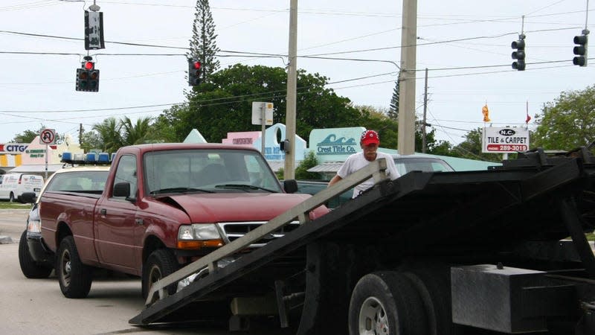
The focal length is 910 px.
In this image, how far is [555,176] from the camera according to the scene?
5531 mm

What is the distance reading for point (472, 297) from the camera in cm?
579

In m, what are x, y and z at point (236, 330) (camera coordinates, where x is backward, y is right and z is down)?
(-8.70, -0.58, 1.55)

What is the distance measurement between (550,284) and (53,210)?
8.57 m

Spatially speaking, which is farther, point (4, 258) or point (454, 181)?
point (4, 258)

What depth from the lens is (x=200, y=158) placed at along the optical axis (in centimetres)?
1041

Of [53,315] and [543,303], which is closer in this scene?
[543,303]

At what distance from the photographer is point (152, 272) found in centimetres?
929

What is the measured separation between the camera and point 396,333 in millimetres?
6109

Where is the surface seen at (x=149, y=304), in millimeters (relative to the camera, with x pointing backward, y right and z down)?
(-9086, -1482, 1363)

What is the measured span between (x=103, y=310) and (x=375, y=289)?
5.28m

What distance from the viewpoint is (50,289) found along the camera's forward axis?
13016 mm

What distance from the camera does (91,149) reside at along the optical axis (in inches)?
2886

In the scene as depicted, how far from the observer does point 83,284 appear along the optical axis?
11688 mm

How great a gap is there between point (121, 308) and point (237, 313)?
3.12 metres

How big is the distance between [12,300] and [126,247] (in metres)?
2.53

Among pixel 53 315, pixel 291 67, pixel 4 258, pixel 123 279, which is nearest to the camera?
pixel 53 315

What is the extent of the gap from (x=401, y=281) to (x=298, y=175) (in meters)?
45.0

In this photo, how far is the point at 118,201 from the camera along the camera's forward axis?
34.5ft

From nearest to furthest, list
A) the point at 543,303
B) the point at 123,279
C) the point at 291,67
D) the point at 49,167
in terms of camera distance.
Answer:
the point at 543,303 → the point at 123,279 → the point at 291,67 → the point at 49,167

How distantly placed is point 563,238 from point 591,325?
7.75ft

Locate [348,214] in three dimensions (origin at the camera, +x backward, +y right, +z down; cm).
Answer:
(-623, 35, 32)

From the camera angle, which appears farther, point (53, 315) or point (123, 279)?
point (123, 279)
